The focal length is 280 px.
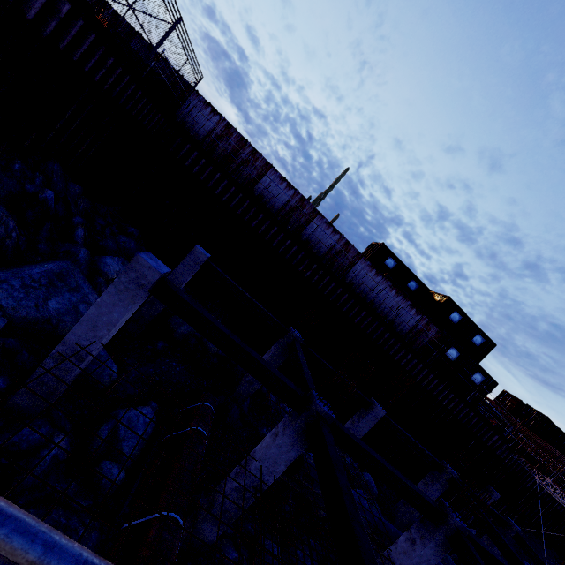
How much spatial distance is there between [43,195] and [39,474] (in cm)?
772

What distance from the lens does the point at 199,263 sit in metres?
10.7

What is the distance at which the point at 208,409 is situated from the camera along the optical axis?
376 inches

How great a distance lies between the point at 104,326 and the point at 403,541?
31.4 feet

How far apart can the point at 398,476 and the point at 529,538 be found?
98.3 feet

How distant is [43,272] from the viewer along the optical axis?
8.14 metres

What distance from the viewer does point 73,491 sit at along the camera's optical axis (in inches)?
236

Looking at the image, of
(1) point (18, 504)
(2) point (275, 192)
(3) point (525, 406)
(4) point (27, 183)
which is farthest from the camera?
(3) point (525, 406)

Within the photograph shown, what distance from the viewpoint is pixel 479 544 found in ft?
24.8

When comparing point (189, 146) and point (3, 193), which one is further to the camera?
point (189, 146)

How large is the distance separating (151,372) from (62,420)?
3712mm

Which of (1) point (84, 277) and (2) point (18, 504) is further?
(1) point (84, 277)

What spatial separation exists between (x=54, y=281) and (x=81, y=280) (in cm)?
93

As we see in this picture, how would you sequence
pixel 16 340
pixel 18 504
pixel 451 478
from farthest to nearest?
pixel 451 478 > pixel 16 340 > pixel 18 504

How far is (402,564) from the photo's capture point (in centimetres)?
745

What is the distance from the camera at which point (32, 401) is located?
5938 millimetres

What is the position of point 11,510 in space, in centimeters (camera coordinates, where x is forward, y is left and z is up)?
(57, 55, -46)

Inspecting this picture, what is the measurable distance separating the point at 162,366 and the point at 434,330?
57.4ft

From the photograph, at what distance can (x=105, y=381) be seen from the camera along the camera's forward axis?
8.38 m

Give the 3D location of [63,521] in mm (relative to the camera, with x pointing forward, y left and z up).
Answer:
(5309, 4122, -4487)

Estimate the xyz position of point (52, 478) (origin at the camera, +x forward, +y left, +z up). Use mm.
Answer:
(5652, 4601, -3912)

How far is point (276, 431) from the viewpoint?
6910mm
